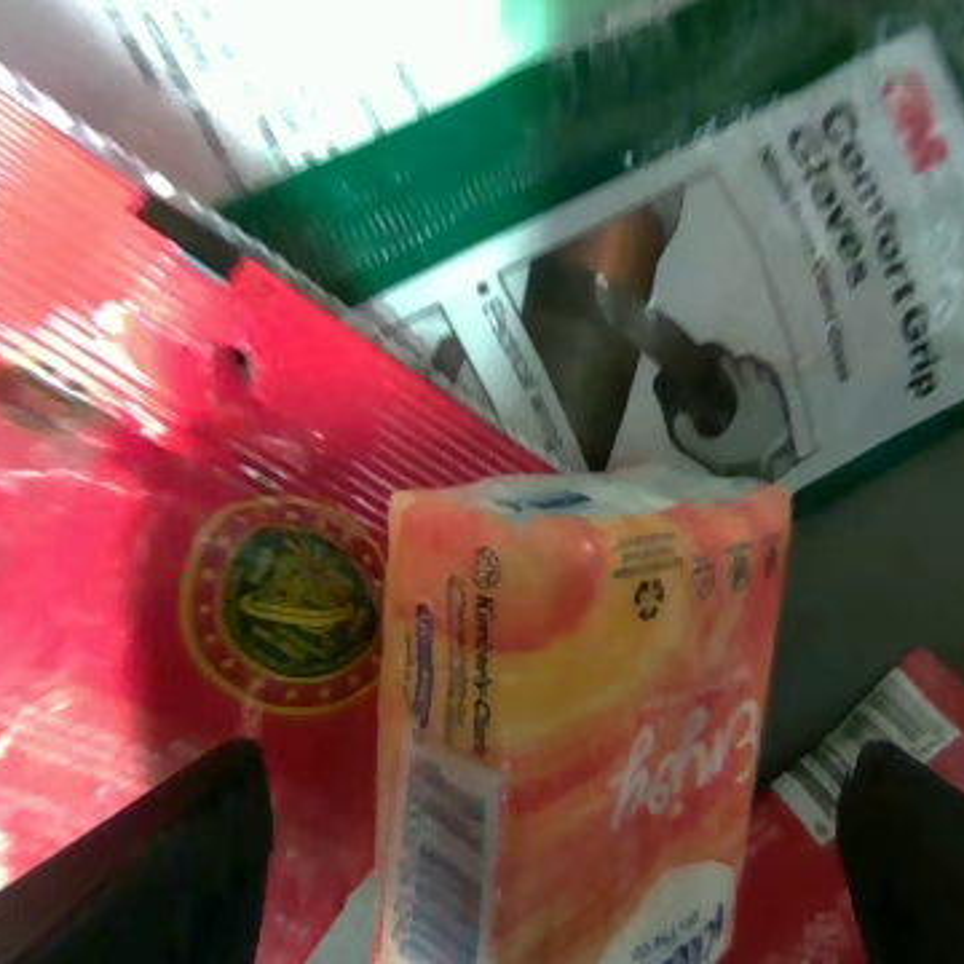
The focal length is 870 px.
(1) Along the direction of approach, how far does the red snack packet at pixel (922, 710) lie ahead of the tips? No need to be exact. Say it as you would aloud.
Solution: Five centimetres.
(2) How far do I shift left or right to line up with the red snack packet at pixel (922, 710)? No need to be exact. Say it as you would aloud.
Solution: Right: seven centimetres.
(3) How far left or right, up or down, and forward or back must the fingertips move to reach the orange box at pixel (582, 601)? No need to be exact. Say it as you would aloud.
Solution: Right: zero centimetres, up: three centimetres and back: zero centimetres.
